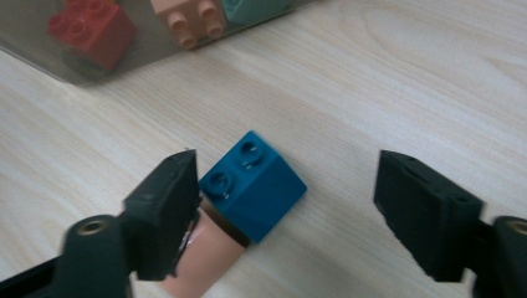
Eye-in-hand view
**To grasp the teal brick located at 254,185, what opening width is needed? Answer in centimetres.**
3.5

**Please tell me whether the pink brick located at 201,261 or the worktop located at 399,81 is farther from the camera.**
worktop

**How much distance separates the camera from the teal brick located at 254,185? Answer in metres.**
0.104

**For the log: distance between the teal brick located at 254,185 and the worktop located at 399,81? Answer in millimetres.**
98

